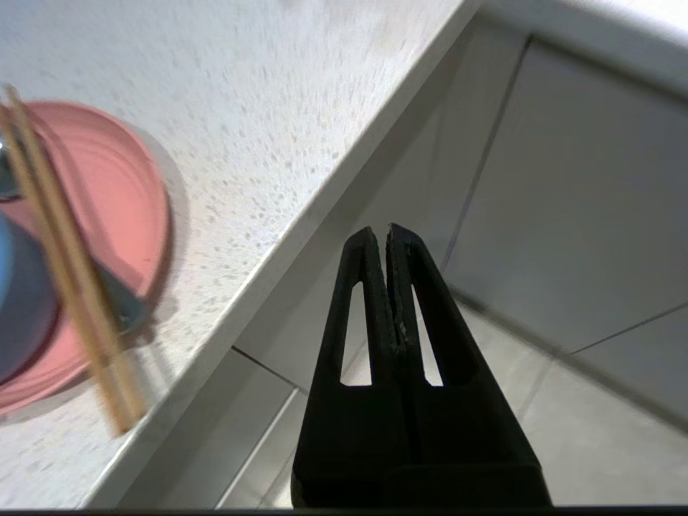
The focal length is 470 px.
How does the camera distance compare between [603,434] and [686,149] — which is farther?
[603,434]

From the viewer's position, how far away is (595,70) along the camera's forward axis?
0.41 m

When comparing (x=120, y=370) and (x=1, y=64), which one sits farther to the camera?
(x=1, y=64)

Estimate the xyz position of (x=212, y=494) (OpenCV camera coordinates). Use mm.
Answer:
(-152, 272, 532)

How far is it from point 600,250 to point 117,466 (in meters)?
0.60

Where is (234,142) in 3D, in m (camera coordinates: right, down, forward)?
(-0.077, -0.081, 0.327)

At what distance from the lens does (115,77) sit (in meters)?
0.36

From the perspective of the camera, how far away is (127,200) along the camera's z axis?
306 mm

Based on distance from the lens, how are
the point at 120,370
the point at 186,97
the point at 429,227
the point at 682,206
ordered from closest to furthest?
the point at 120,370 → the point at 186,97 → the point at 682,206 → the point at 429,227

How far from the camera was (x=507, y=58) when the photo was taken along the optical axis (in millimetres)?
447

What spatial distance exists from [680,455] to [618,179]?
73.7 centimetres

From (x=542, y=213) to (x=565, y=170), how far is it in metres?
0.10

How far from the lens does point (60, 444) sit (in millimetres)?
264

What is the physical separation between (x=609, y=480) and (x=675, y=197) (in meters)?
0.69

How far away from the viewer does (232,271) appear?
0.29 m

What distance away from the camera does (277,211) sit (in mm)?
300

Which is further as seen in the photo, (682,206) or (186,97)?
(682,206)

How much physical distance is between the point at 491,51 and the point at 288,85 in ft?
0.74

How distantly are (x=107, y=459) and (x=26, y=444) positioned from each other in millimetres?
51

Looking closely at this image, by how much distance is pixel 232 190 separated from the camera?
312 mm

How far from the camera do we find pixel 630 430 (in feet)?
3.10

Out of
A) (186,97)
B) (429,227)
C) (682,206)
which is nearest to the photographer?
(186,97)

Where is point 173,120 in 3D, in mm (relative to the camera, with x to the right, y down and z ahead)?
(-124, -100, 340)
